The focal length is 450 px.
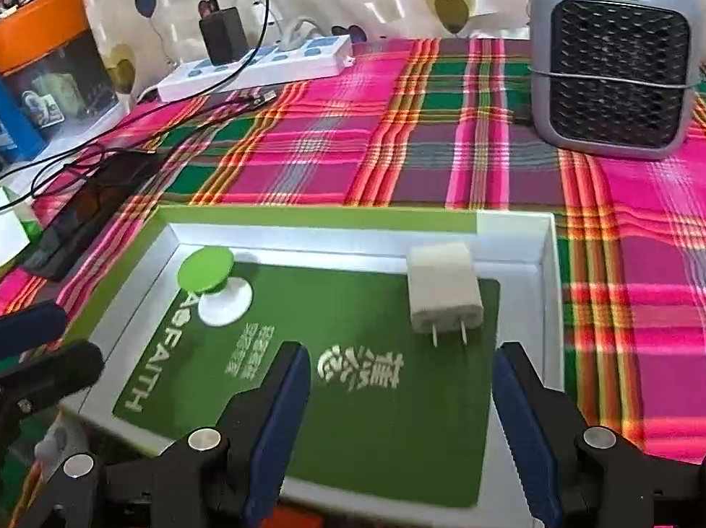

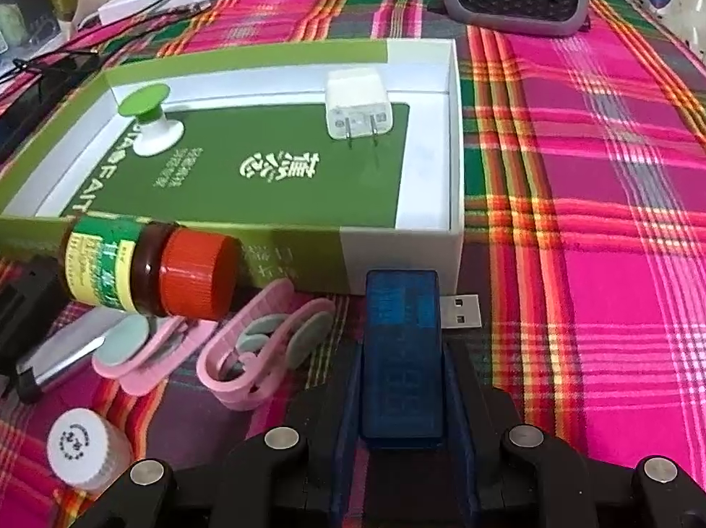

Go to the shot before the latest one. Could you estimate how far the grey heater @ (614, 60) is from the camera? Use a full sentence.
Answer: The estimated depth of the grey heater @ (614, 60) from the camera is 239 mm.
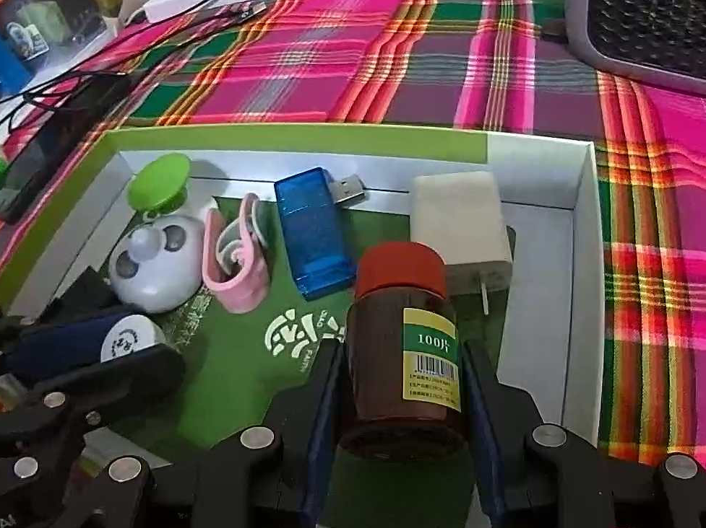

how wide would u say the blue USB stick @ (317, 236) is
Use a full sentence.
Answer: The width across the blue USB stick @ (317, 236) works out to 21 mm.
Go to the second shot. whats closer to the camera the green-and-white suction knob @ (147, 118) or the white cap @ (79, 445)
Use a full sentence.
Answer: Depth-wise, of the green-and-white suction knob @ (147, 118) and the white cap @ (79, 445), the nearer is the white cap.
